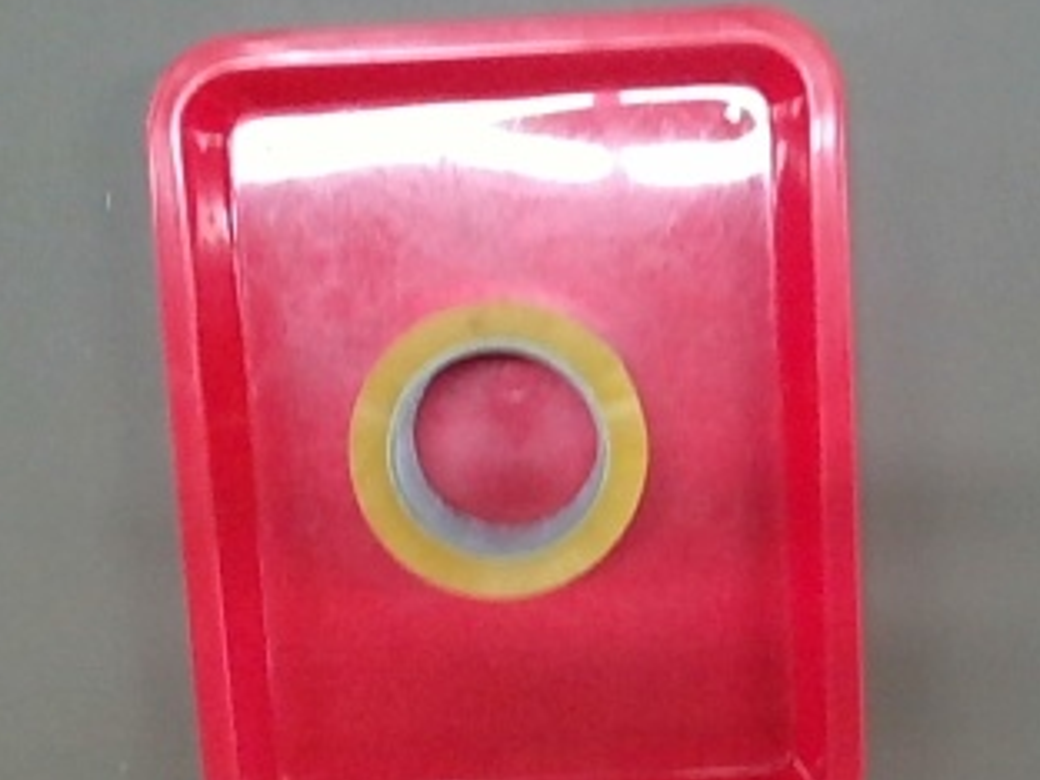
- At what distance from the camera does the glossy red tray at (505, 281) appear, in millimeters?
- ~523 millimeters
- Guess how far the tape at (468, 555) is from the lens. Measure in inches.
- ~19.1 inches
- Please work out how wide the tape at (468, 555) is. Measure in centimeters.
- ~11.1 centimeters
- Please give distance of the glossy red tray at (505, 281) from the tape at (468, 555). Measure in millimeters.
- ~114 millimeters
